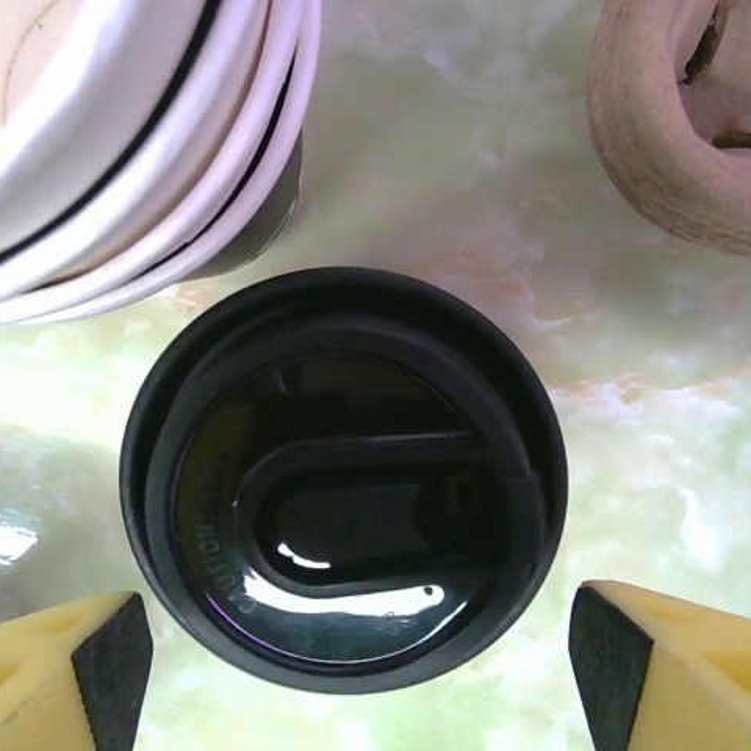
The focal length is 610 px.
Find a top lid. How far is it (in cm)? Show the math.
Position in the image: (344, 479)
Edge pixels: (119, 481), (567, 481)
Size in the image = 567 - 119 = 448 px
True size ≈ 9.3 cm
Depth = focal length × true size / size in the image = 610 × 9.3 / 448 = 12.7 cm
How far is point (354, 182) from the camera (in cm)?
19.2
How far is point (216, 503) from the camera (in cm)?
12.1
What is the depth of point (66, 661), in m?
0.070
